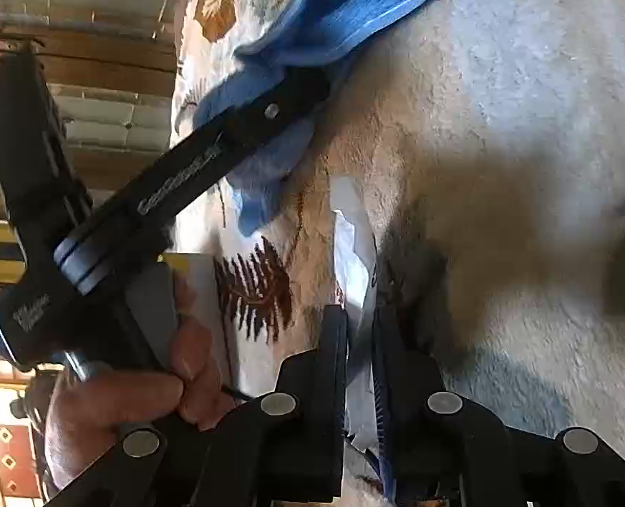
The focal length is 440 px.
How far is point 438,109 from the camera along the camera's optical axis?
0.496 feet

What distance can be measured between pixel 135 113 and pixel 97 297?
168.4 centimetres

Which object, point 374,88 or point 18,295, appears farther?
point 374,88

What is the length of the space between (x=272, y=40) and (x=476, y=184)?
0.375 ft

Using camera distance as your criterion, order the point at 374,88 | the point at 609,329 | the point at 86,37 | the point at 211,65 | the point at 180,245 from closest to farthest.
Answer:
the point at 609,329
the point at 374,88
the point at 211,65
the point at 180,245
the point at 86,37

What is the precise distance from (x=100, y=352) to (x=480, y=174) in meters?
0.154

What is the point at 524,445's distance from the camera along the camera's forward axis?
2.76 inches

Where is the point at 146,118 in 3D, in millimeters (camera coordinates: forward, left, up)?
(1639, 683, 530)

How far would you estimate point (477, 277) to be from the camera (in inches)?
5.40

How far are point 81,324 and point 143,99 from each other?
1.594 metres

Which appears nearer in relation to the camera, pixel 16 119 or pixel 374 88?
pixel 16 119

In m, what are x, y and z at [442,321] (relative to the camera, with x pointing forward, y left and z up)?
(0.150, -0.045, -0.025)

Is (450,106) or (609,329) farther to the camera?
(450,106)

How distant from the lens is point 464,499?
56 millimetres

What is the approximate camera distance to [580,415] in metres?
0.100

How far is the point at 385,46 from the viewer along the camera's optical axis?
17.4 cm

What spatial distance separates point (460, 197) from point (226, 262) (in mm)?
229

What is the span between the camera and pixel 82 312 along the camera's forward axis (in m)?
0.143

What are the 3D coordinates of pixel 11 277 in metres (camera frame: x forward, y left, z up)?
(2.416, 1.994, -0.201)

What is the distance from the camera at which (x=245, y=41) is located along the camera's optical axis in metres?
0.300

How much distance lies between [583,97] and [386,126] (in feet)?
0.283

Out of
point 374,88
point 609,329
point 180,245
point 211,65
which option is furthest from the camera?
point 180,245

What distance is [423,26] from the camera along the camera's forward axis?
153mm
